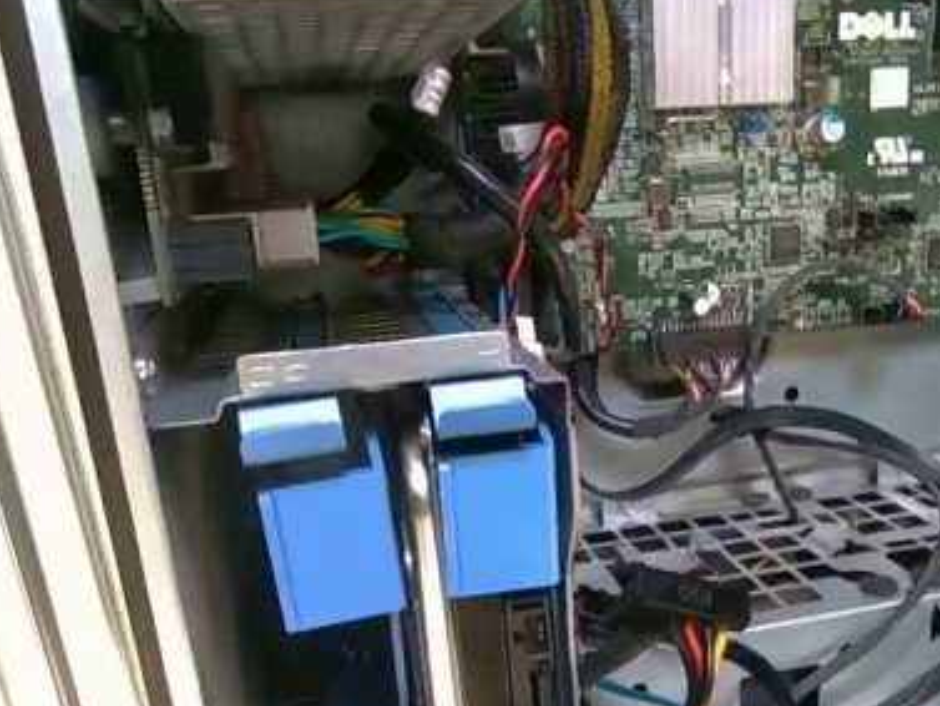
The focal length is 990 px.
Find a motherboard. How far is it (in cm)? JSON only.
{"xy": [883, 86], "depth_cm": 30.8}
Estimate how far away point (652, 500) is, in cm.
34.7
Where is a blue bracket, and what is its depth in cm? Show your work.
Location: (494, 442)
Endpoints: (487, 381), (508, 592)
Apparent span = √((508 - 487)² + (592 - 381)²) = 212 px
Actual span ≈ 3.9 cm
Distance = focal length · actual span / apparent span = 990 · 3.9 / 212 = 18.2 cm
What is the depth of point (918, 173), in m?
0.32
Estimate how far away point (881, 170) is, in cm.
31.7
